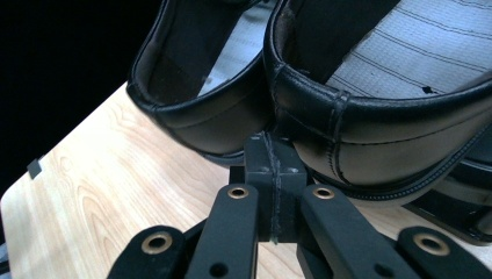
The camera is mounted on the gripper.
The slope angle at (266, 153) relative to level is 32°.
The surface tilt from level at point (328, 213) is 41°.
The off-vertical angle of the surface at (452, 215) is 85°.
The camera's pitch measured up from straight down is 39°.
